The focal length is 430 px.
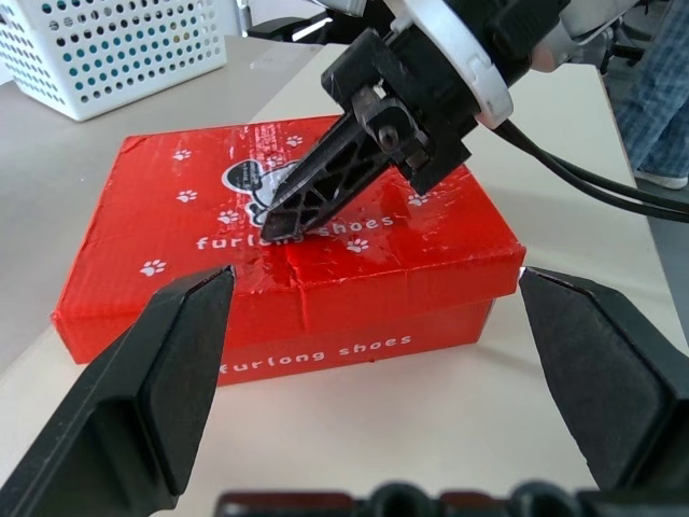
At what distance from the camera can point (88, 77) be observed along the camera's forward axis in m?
0.42

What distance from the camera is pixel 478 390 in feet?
0.66

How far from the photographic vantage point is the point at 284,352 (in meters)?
0.20

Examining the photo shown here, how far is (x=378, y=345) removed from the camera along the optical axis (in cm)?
21.0

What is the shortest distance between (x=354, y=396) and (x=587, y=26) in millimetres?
178

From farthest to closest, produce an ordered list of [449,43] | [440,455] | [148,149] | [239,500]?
[148,149]
[440,455]
[449,43]
[239,500]

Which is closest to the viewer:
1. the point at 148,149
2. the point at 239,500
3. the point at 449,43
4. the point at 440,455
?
the point at 239,500

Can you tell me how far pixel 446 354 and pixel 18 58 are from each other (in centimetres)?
52.4

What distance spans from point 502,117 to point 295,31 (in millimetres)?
817

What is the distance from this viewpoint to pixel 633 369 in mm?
66

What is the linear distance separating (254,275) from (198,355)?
0.10 metres

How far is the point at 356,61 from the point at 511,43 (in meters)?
0.05

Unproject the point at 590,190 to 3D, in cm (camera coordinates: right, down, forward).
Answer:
(13.7, -4.0, 23.3)

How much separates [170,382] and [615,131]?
1.527 feet

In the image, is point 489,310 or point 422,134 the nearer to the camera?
point 422,134

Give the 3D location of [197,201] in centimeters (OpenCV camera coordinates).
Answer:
(-7.4, -3.0, 21.5)

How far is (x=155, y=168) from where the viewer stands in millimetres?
240

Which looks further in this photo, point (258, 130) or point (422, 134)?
point (258, 130)

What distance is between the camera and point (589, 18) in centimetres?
14.4

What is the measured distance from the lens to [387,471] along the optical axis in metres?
0.18

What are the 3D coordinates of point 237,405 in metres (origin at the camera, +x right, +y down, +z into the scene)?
(-0.050, 0.067, 0.198)

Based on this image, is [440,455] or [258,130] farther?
[258,130]

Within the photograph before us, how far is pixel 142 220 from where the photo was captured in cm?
20.5
